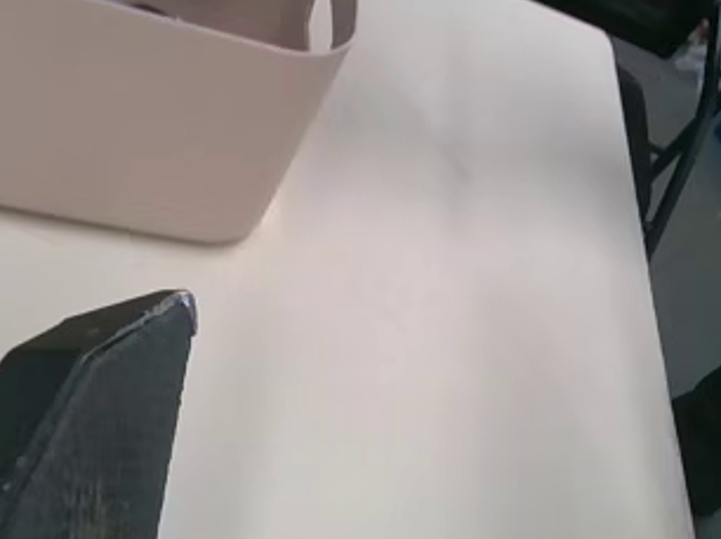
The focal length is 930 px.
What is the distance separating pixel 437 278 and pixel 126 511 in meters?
0.308

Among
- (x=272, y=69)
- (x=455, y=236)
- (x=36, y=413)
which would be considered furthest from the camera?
(x=455, y=236)

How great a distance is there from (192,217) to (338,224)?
0.073 meters

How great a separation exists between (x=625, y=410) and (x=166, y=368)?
0.296 meters

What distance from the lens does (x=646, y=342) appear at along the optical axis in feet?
1.296

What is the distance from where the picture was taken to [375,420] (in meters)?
0.319

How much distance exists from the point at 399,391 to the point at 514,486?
0.169 feet

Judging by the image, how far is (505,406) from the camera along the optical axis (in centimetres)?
34.3

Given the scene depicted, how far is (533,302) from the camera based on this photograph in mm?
393

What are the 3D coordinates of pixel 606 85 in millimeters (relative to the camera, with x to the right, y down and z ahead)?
(158, -118, 580)

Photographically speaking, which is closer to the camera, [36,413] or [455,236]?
[36,413]

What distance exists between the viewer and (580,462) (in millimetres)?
333

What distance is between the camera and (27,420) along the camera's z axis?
6.9 centimetres

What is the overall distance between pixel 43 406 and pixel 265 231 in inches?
12.16

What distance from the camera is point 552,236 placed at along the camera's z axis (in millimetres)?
433

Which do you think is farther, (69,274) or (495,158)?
(495,158)

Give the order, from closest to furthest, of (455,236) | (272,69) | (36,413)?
(36,413), (272,69), (455,236)

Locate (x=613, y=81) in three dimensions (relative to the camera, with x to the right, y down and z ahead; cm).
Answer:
(16.4, -12.2, 58.8)

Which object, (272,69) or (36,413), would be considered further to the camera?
(272,69)

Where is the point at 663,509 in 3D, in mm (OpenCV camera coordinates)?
(108, 86, 327)

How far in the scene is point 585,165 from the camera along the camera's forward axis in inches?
19.30

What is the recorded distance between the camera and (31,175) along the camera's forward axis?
32.0cm

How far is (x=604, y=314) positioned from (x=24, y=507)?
36.1 centimetres
